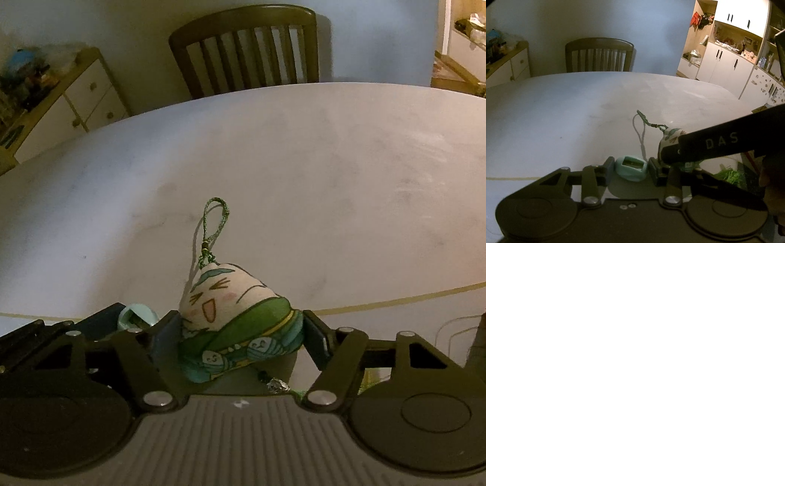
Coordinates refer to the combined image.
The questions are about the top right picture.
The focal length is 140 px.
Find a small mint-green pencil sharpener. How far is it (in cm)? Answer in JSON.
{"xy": [631, 168], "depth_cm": 14.3}
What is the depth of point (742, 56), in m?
1.461
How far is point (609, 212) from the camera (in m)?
0.052
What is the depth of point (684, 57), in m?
2.562
